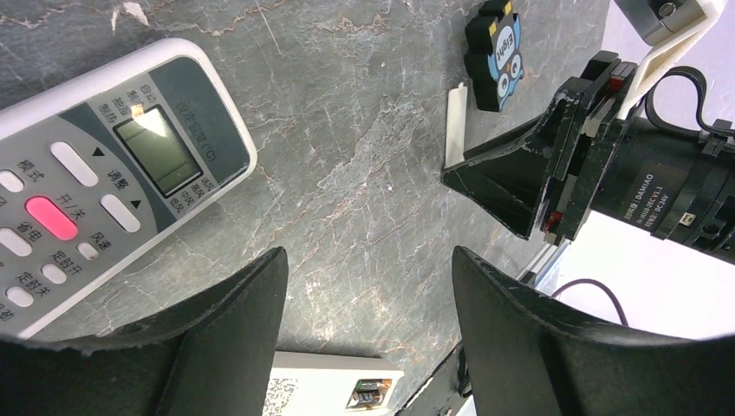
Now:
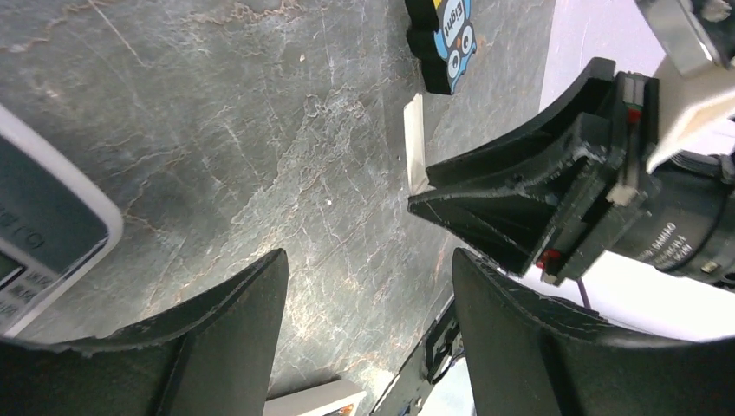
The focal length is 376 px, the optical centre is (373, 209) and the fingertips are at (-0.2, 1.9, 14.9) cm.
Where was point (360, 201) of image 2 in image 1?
[414, 193]
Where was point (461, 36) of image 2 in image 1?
[511, 62]
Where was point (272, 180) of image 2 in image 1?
[350, 158]
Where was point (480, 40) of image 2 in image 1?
[527, 71]
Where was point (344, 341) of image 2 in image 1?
[388, 323]
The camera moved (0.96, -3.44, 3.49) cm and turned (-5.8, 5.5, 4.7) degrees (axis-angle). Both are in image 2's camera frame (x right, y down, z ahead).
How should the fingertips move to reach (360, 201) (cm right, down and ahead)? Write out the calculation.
In image 1: (414, 193)
Lens distortion: small
Without the rotation = (414, 193) rotated by (5.8, -5.5, -4.7) degrees = (375, 153)
Shift in y = 153 − 201 = -48 px
Pixels from centre = 153 − 209 = -56 px
Depth = (focal length × move down − pixels from centre × move ahead) / shift = (376 × (-3.44) − (-56) × 3.49) / (-48) = (-1293.44 − (-195.44)) / (-48) = -1098 / (-48) = 22.9 cm
Right of the camera = (x − centre x) × depth / focal length = (360 − 373) × 22.9 / 376 = -0.8 cm
Down from the camera = (y − centre y) × depth / focal length = (201 − 209) × 22.9 / 376 = -0.5 cm
From the fingertips = (right, down, depth) − fingertips = (-0.8, -0.5, 22.9) − (-0.2, 1.9, 14.9) = (-0.6, -2.4, 8.0) cm
Is that point where the fingertips would close? no
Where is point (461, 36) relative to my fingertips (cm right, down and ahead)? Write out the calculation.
In image 1: (511, 62)
Lens distortion: small
Without the rotation = (511, 62) rotated by (5.8, -5.5, -4.7) degrees = (463, 12)
Shift in y = 12 − 36 = -24 px
Pixels from centre = 12 − 209 = -197 px
Depth = (focal length × move down − pixels from centre × move ahead) / shift = (376 × (-3.44) − (-197) × 3.49) / (-24) = (-1293.44 − (-687.53)) / (-24) = -605.91 / (-24) = 25.2 cm
Right of the camera = (x − centre x) × depth / focal length = (461 − 373) × 25.2 / 376 = 5.9 cm
Down from the camera = (y − centre y) × depth / focal length = (36 − 209) × 25.2 / 376 = -11.6 cm
From the fingertips = (right, down, depth) − fingertips = (5.9, -11.6, 25.2) − (-0.2, 1.9, 14.9) = (6.1, -13.5, 10.3) cm
Is that point where the fingertips would close? no
